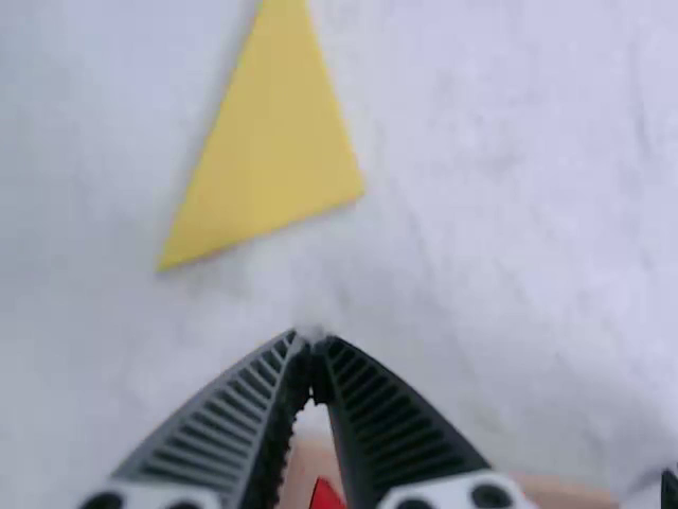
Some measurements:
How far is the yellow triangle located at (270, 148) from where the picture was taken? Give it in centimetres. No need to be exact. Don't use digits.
sixteen centimetres
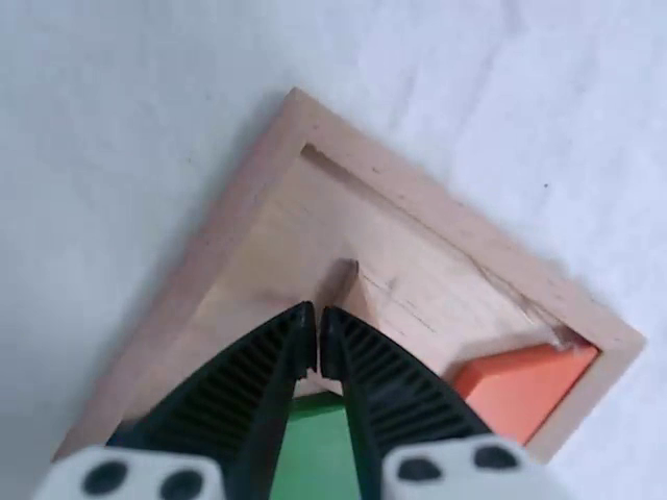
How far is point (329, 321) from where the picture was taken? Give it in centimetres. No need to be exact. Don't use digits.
eleven centimetres
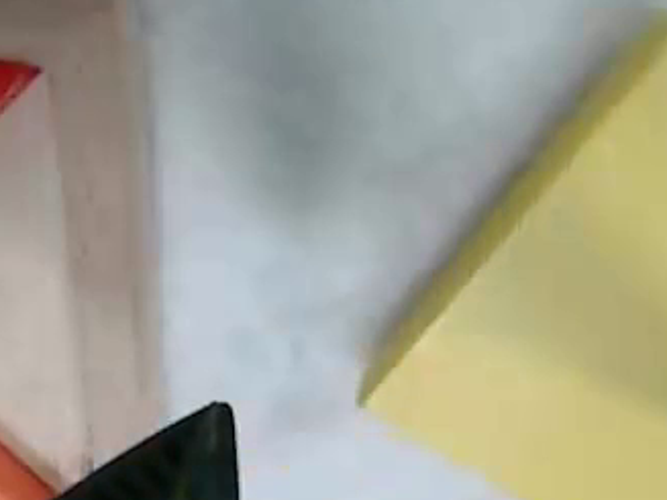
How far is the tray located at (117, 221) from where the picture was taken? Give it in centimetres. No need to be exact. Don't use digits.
fourteen centimetres
